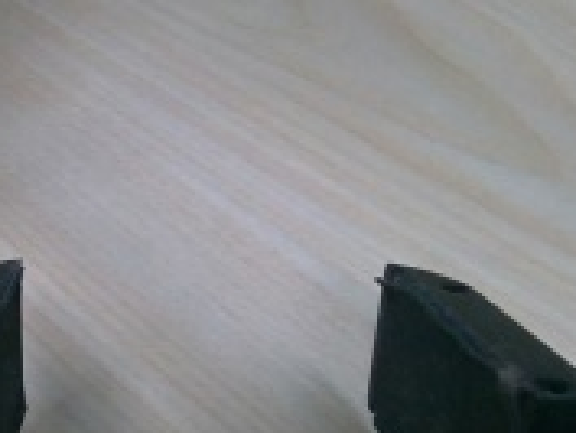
Question: Let me know the depth of the spot at 4,278.
a: 8.1 cm
b: 13.5 cm
c: 4.8 cm
Answer: a

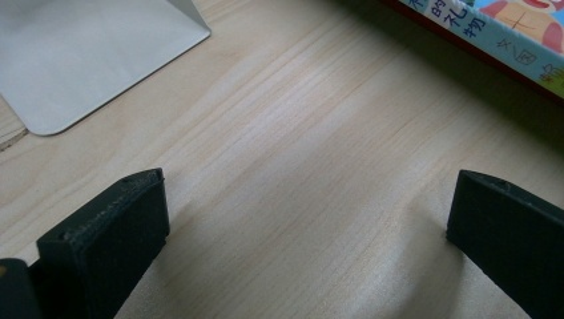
Question: Let me know the depth of the spot at 432,117.
a: 6.5 cm
b: 11.5 cm
c: 3.7 cm
d: 2.1 cm
Answer: b

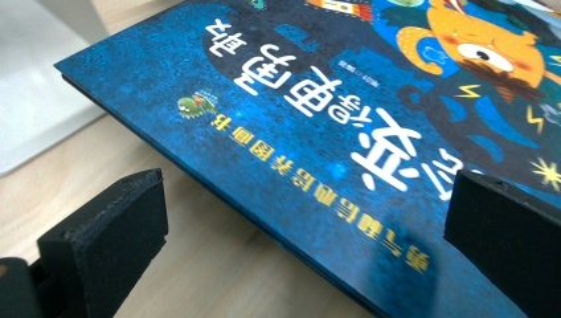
Question: Let me know the depth of the spot at 185,114.
a: 18.2 cm
b: 10.1 cm
c: 32.8 cm
Answer: b

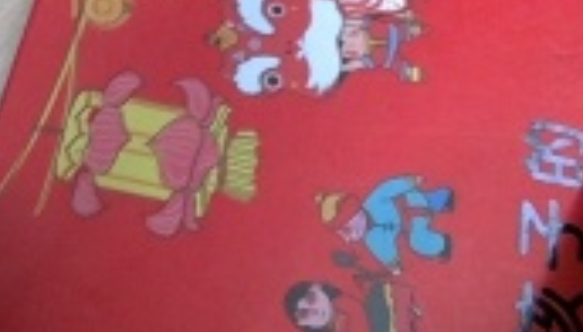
Question: Let me know the depth of the spot at 255,89.
a: 5.9 cm
b: 8.9 cm
c: 3.9 cm
d: 2.6 cm
Answer: b

